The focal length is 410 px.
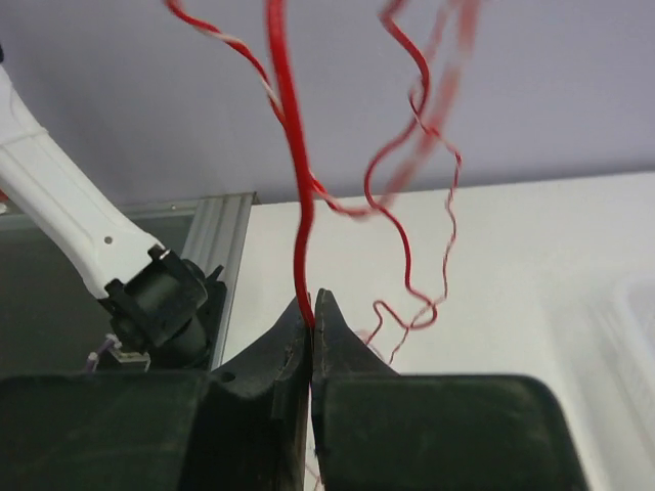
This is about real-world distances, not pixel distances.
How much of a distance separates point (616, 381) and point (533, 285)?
5.13 inches

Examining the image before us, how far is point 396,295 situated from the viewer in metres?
0.497

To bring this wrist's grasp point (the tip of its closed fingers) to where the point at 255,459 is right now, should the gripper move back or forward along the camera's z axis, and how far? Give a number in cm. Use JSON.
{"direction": "back", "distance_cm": 9.8}

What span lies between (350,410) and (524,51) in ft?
1.912

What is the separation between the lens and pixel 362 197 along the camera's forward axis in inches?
25.15

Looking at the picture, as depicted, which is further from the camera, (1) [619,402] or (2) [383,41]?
(2) [383,41]

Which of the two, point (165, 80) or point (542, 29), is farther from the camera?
point (165, 80)

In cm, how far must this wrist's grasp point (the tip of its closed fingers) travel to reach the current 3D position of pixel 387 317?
34.0

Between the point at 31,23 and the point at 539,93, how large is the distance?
644 mm

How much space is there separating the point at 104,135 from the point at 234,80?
22.3 centimetres

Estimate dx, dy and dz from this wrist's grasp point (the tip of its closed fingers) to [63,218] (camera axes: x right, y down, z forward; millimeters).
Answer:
(-208, -43, 173)

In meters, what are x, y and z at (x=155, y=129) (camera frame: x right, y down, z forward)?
(-0.253, -0.173, 0.583)

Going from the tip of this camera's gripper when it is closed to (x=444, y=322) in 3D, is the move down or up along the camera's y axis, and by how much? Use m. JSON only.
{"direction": "down", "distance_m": 0.066}

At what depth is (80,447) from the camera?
3.1cm

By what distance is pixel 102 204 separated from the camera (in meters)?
0.342

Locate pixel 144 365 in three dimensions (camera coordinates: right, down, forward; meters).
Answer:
(-0.211, 0.134, 0.458)

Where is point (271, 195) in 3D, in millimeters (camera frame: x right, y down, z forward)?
(-96, -87, 670)

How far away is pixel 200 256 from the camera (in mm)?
577

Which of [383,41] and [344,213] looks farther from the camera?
[344,213]

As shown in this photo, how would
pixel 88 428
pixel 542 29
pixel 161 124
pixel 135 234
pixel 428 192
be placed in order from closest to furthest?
pixel 88 428, pixel 135 234, pixel 542 29, pixel 161 124, pixel 428 192

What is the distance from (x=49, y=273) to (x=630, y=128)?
2.844ft

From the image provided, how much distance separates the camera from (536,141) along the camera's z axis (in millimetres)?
588

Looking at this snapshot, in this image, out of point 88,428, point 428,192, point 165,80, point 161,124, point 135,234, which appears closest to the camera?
point 88,428

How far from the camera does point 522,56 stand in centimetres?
50.2

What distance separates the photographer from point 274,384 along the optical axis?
6.6 centimetres

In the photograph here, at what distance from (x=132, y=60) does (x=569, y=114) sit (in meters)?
0.589

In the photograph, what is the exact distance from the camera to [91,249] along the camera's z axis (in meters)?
0.331
